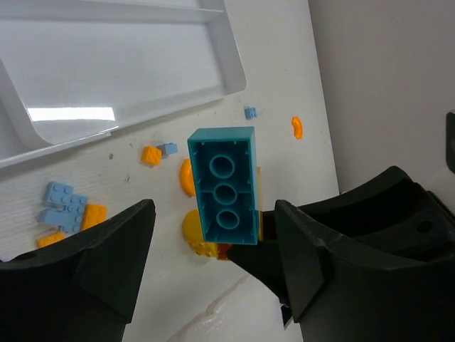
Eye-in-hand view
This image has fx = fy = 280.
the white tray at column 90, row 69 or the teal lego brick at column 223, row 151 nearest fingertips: teal lego brick
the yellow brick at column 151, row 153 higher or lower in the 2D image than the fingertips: higher
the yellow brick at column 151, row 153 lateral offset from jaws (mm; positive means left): +73
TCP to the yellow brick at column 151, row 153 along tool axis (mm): 113
